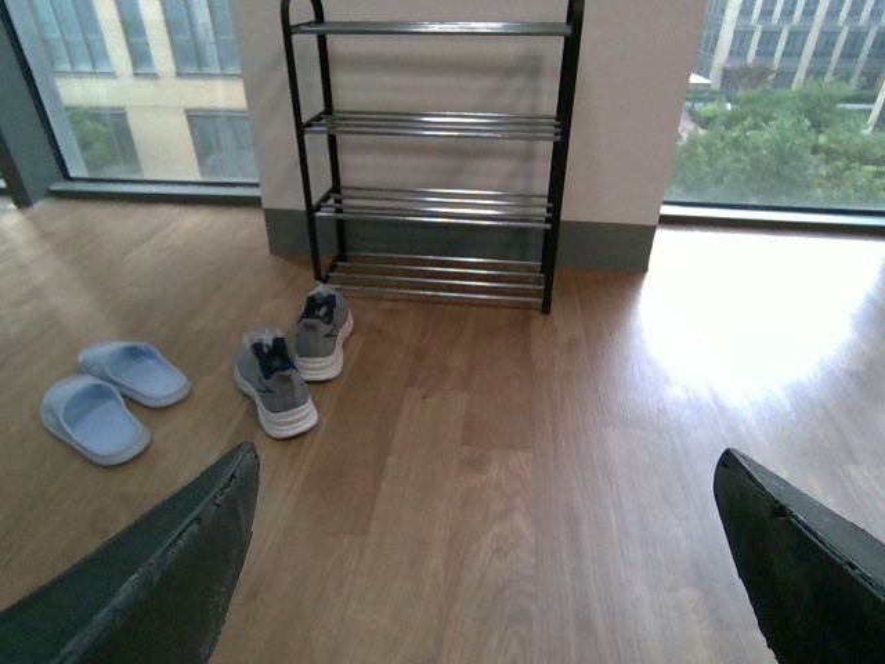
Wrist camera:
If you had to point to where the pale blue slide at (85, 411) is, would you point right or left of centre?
Left
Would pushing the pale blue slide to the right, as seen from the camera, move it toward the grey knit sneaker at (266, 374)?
Yes
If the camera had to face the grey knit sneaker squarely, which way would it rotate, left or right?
Left
